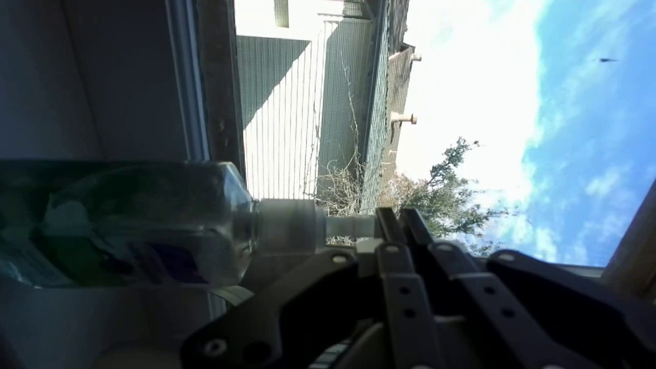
The surface at (14, 87) appears at a camera distance of 17.6 cm.
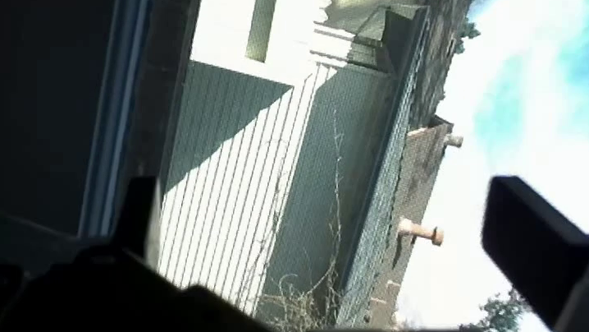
The surface at (15, 59) appears at a camera distance of 25.0 cm.
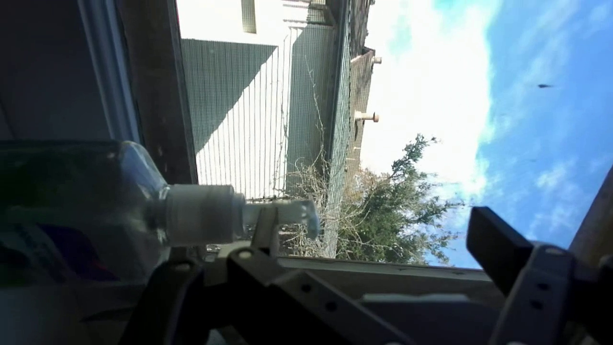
The bottle at (129, 206) appears at a camera distance of 14.2 cm.
